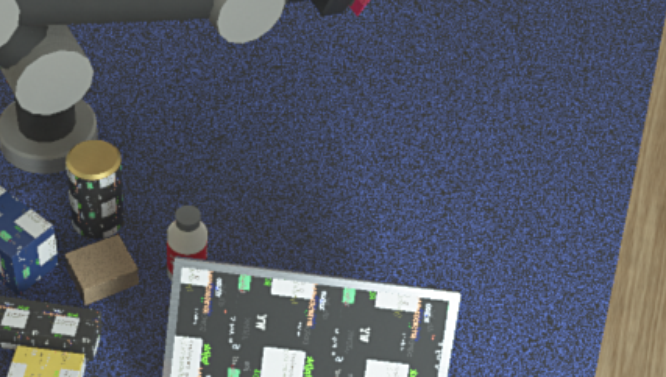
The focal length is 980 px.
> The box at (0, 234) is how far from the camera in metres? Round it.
1.1
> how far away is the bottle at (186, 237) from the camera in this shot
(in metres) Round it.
1.1
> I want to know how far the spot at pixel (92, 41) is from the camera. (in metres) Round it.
1.5
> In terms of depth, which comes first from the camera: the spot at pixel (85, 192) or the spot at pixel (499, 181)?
spot at pixel (85, 192)
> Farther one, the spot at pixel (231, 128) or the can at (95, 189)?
spot at pixel (231, 128)
